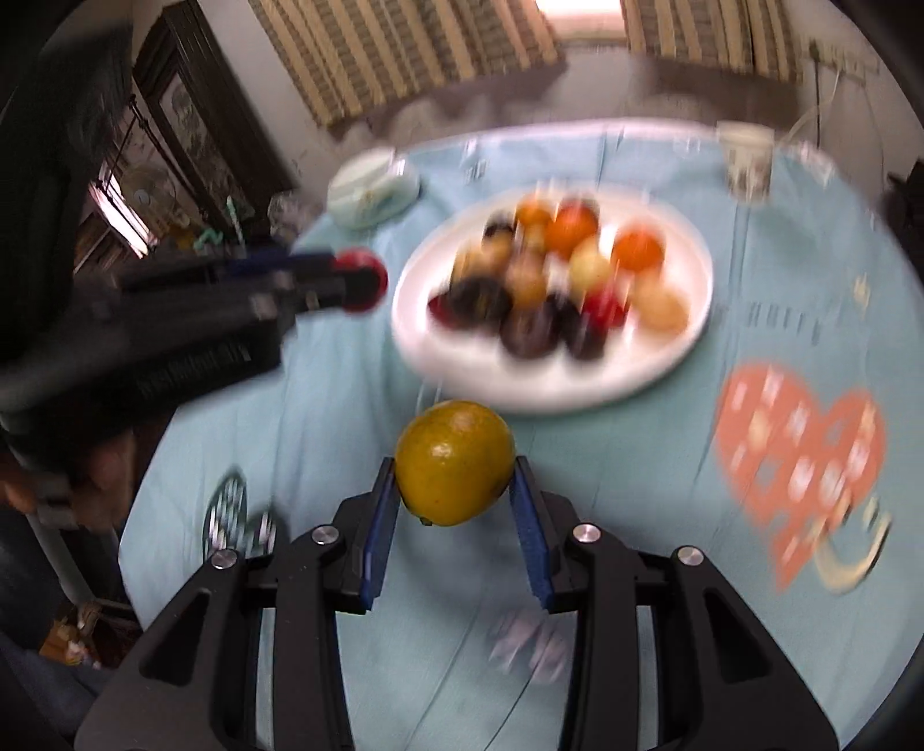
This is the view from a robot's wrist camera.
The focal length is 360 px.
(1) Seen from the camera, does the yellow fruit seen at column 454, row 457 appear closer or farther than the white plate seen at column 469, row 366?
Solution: closer
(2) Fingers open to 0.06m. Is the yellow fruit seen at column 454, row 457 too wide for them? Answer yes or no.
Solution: no
